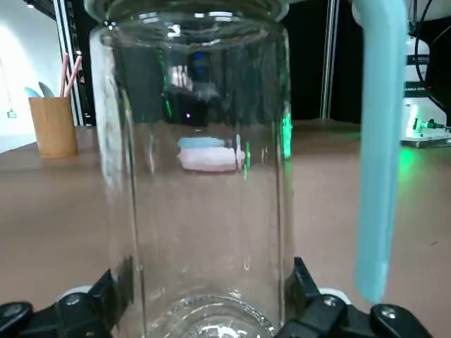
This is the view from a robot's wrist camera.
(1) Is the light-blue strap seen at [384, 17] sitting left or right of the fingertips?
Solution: Compared with the jaws, the light-blue strap seen at [384, 17] is off to the right.
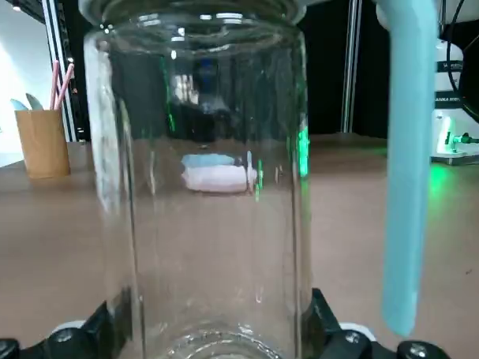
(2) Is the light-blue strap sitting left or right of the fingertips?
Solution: Compared with the jaws, the light-blue strap is off to the right.
